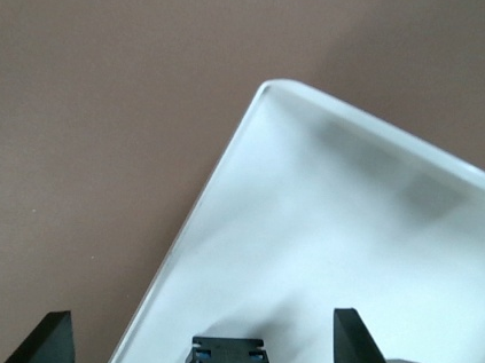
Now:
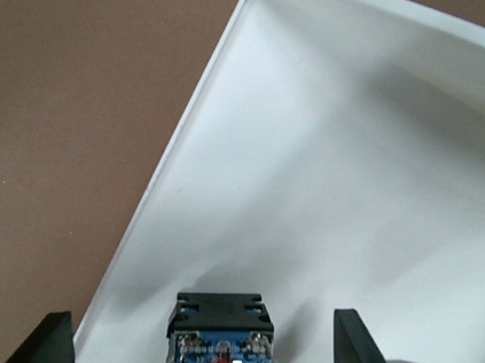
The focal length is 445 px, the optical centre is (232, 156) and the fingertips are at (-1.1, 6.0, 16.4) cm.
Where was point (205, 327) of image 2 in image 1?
out of view
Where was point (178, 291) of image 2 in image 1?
[193, 335]
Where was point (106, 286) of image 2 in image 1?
[132, 330]
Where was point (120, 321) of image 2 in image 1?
[144, 359]
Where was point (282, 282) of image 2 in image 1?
[282, 329]
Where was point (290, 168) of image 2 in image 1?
[291, 235]
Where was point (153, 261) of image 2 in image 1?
[172, 309]
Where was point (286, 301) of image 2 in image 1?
[284, 346]
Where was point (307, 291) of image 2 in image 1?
[303, 337]
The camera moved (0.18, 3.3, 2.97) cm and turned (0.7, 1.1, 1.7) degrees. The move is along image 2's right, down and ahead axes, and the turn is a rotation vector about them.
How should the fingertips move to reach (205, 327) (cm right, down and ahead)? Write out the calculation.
Same point in image 1: out of view, so can't triangulate
Estimated depth ≈ 15.0 cm
Right of the camera = (x - centre x) · depth / focal length = (205 - 232) · 15.0 / 445 = -0.9 cm
Down from the camera = (y - centre y) · depth / focal length = (327 - 156) · 15.0 / 445 = 5.8 cm
Offset = (right, down, depth) - fingertips = (-0.9, 5.8, 15.0) - (-1.1, 6.0, 16.4) = (0.2, -0.2, -1.4) cm
Between the fingers? yes
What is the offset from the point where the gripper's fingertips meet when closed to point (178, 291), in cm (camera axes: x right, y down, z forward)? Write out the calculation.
Same point in image 1: (193, 335)
Lens distortion: small
Corrected for the turn = (193, 335) rotated by (-0.7, -1.1, -1.7) degrees = (190, 343)
Disparity in y = 343 - 291 = 52 px
Pixels from centre = 343 - 156 = 187 px
Depth = (focal length · move down - pixels from centre · move ahead) / disparity = (445 · 3.3 - 187 · 2.97) / 52 = (1468.5 - 555.39) / 52 = 913.11 / 52 = 17.6 cm
Right of the camera = (x - centre x) · depth / focal length = (178 - 232) · 17.6 / 445 = -2.1 cm
Down from the camera = (y - centre y) · depth / focal length = (291 - 156) · 17.6 / 445 = 5.3 cm
Offset = (right, down, depth) - fingertips = (-2.1, 5.3, 17.6) - (-1.1, 6.0, 16.4) = (-1.0, -0.7, 1.2) cm
Between the fingers? maybe
